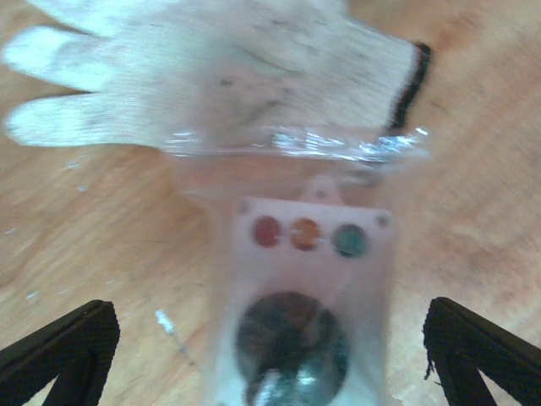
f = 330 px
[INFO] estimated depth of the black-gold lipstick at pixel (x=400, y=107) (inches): No black-gold lipstick in view
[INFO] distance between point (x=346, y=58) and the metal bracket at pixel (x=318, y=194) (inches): Not in frame
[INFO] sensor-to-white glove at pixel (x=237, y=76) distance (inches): 6
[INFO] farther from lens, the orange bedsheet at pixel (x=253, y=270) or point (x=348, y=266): No orange bedsheet in view
